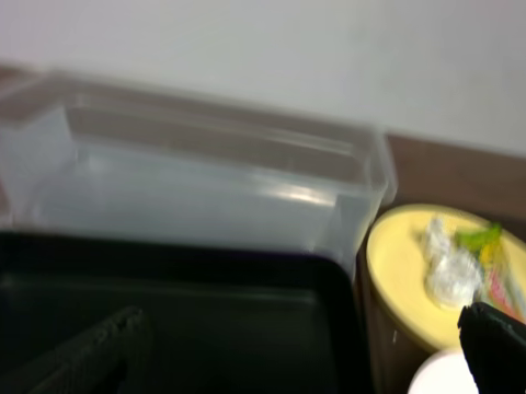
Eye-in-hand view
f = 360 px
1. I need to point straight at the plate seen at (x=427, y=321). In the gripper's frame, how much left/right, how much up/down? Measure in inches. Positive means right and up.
[+4.0, -5.8]
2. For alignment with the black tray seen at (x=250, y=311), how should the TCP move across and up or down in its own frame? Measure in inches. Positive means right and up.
[-1.6, -4.9]
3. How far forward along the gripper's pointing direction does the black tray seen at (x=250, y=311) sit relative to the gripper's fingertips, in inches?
5.3
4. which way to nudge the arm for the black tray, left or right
left
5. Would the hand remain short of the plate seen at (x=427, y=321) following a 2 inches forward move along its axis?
yes
